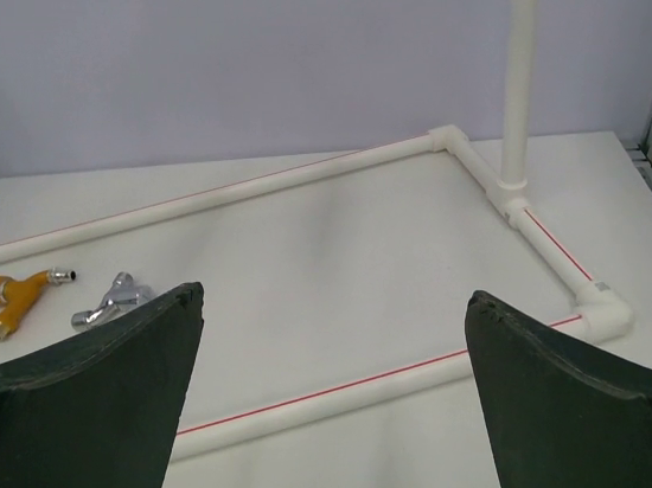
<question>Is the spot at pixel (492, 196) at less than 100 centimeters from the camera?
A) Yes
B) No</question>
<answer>A) Yes</answer>
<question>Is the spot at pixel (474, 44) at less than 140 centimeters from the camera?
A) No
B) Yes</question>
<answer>B) Yes</answer>
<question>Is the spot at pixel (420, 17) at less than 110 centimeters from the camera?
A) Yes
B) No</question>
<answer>A) Yes</answer>
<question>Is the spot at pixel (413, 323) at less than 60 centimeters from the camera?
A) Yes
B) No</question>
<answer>A) Yes</answer>
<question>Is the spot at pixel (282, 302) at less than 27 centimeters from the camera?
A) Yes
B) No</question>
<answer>B) No</answer>
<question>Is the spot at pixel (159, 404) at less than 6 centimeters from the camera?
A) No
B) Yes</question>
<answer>A) No</answer>
